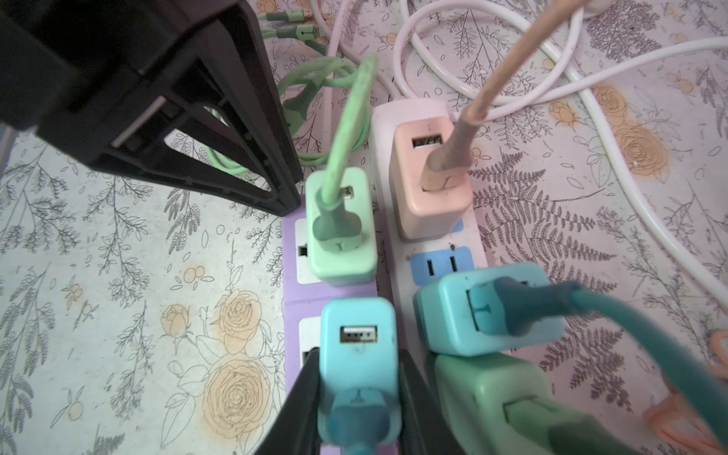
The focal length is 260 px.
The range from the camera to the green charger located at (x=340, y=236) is 8.5 cm.
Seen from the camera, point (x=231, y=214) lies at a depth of 17.7 cm.
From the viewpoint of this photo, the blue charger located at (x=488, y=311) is 7.9 cm away.
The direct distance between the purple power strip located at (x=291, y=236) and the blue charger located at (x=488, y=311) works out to 10.1 cm.
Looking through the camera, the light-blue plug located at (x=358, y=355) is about 8.1 cm away.
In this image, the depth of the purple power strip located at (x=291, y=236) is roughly 14.0 cm.
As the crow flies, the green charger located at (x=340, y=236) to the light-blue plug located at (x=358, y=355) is 3.6 cm.
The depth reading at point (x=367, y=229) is 9.4 cm.
